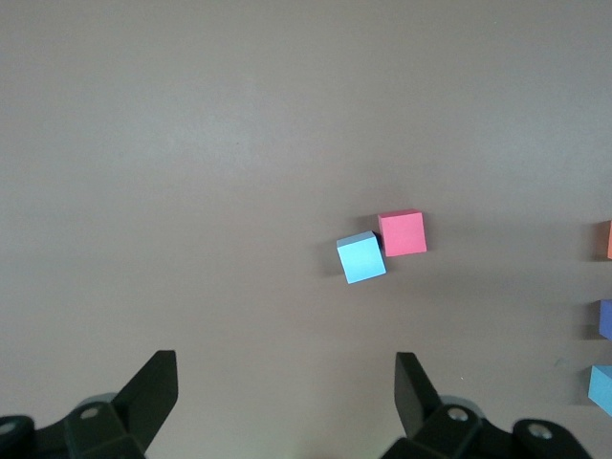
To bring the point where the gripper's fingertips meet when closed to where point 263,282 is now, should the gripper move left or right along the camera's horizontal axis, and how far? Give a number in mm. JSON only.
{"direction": "left", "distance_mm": 68}

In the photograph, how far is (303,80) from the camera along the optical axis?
58.4 centimetres

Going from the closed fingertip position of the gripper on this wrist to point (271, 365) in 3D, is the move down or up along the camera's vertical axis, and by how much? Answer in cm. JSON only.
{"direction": "down", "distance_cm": 17.4}

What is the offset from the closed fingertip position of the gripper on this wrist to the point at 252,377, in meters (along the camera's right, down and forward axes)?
(-0.091, 0.197, 0.502)

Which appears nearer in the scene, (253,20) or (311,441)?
(253,20)

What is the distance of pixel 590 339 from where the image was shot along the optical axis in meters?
0.620

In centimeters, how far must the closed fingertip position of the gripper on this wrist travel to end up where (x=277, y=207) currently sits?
46.6

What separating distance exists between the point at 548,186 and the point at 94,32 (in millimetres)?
769

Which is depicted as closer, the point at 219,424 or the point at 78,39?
the point at 78,39

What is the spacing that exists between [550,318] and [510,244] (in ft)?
0.487

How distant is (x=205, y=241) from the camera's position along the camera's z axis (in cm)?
63.3

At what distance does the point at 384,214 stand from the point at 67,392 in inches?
26.46

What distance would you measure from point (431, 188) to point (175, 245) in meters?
0.440

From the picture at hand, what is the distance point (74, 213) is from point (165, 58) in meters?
0.308

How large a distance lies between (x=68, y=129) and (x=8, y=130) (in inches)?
4.18

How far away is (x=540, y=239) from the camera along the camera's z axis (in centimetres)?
59.8

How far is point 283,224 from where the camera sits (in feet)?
2.036

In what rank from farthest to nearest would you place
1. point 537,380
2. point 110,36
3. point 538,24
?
point 537,380
point 110,36
point 538,24

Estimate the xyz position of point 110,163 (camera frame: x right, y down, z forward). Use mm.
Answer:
(-335, -119, 622)

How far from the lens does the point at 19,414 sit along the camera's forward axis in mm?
705

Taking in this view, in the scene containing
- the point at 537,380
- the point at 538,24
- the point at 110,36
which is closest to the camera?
the point at 538,24

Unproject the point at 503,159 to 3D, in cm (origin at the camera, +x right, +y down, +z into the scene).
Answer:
(30.8, -11.8, 58.2)

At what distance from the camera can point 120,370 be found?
26.76 inches

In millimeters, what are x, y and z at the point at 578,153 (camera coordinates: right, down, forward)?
(421, -126, 575)

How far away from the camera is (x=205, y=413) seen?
0.683m

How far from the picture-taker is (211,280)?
644 mm
